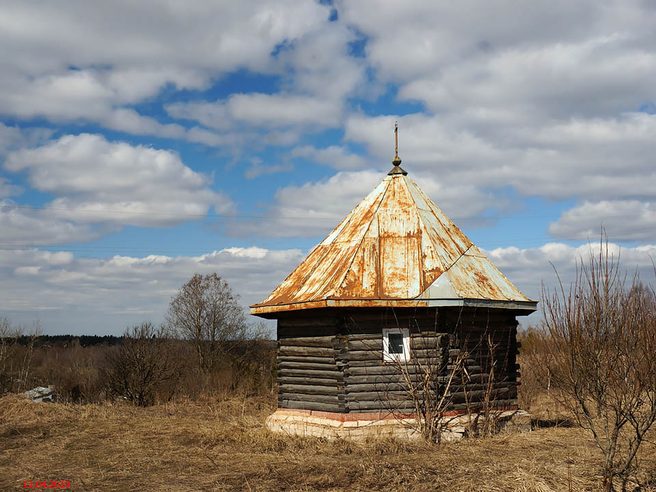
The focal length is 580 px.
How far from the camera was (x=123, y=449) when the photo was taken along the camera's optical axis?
12.2m

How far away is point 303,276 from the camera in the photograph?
1448 centimetres

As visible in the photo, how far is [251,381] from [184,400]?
8.50m

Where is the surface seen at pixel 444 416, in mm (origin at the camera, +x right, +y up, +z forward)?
(2448, -3582, 12164)

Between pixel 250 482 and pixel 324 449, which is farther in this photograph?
pixel 324 449

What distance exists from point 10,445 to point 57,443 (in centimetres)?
99

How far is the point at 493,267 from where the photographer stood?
14.7 m

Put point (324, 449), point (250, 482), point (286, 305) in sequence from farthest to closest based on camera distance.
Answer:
point (286, 305) → point (324, 449) → point (250, 482)

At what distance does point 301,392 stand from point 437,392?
3.11 metres

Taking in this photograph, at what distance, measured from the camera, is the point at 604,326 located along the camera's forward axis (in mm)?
7176

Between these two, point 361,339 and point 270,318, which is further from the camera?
point 270,318

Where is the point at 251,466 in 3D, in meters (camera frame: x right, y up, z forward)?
(-1.36, -3.91, 10.27)

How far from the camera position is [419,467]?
372 inches

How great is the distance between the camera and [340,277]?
12938 millimetres

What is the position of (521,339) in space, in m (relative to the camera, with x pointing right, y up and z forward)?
(11.40, -5.55, 34.19)

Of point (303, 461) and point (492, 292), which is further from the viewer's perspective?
point (492, 292)

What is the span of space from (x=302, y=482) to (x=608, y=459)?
172 inches

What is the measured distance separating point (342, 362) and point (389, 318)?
1.38m

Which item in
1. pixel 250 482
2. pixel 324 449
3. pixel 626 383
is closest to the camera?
pixel 626 383

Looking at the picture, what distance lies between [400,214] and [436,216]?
1.16 metres

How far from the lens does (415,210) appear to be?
47.4 feet

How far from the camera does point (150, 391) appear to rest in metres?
23.5

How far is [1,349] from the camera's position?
88.6 ft
